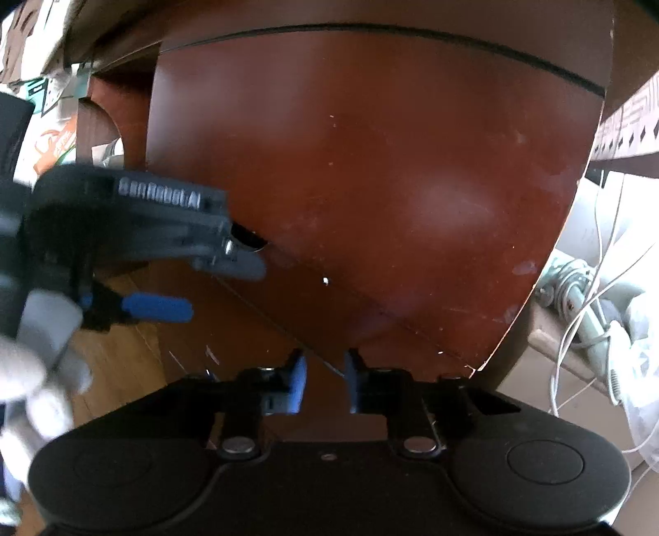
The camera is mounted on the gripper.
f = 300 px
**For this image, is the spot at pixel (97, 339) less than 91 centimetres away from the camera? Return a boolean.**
True

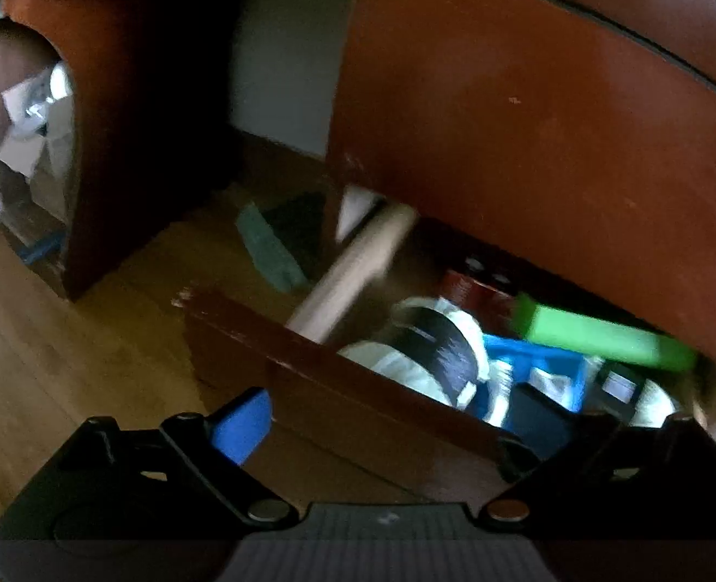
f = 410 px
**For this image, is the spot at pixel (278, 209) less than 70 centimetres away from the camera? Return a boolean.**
False

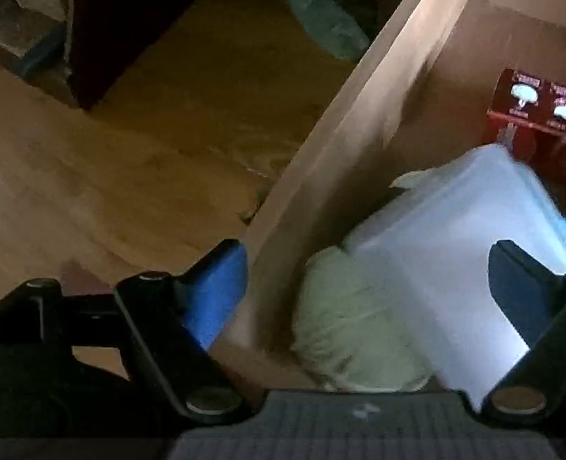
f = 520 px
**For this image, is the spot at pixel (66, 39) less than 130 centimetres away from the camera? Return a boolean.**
True

